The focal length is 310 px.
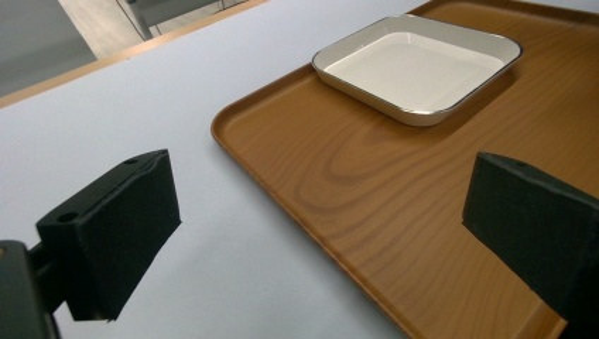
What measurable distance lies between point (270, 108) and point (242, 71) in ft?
0.30

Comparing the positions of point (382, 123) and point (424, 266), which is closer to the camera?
point (424, 266)

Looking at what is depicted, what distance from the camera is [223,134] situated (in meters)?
0.27

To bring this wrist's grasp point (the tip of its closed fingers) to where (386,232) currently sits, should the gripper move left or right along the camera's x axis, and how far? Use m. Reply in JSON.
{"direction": "right", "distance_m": 0.043}

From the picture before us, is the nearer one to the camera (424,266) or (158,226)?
(158,226)

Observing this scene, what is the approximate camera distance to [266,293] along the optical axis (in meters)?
0.17

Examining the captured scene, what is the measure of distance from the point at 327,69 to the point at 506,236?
0.27 metres

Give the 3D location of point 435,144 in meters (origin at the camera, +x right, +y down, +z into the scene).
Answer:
(0.103, -0.019, 0.231)

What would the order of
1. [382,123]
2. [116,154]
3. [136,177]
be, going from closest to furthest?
[136,177], [382,123], [116,154]

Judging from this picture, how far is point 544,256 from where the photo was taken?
72mm

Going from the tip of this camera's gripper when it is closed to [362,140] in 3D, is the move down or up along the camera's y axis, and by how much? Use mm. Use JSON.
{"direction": "up", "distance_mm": 25}

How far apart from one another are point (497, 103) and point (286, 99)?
184mm

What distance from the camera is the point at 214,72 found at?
360 mm

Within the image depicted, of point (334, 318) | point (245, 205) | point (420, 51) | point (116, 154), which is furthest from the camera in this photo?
point (420, 51)

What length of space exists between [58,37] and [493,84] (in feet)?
4.84

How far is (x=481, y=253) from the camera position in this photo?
0.17 m

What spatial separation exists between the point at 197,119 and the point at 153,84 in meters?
0.11

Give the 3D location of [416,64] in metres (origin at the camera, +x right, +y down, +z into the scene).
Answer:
(0.117, -0.107, 0.308)

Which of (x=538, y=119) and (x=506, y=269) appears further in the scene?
(x=538, y=119)

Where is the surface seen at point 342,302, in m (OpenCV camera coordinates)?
(0.023, 0.072, 0.164)

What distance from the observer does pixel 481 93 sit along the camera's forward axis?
0.866 feet

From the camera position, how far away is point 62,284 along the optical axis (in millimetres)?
62

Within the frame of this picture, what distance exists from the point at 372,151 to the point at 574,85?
7.37 inches

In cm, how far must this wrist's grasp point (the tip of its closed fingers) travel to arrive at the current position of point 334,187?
10.6

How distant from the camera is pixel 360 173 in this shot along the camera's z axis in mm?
221

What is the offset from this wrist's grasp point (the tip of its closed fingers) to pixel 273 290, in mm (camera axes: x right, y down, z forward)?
(-25, 67, 62)

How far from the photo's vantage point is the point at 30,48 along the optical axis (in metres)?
1.13
